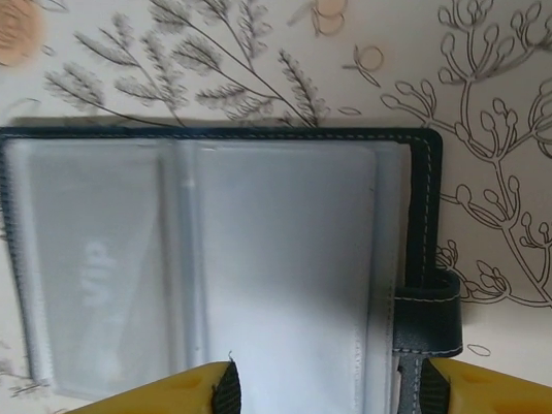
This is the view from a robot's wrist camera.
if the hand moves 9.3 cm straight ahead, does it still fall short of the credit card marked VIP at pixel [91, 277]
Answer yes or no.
No

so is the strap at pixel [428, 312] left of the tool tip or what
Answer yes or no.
No

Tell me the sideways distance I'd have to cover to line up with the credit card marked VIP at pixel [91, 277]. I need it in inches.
3 in left

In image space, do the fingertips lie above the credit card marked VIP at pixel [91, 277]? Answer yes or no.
No

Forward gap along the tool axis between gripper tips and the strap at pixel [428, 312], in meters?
0.02 m

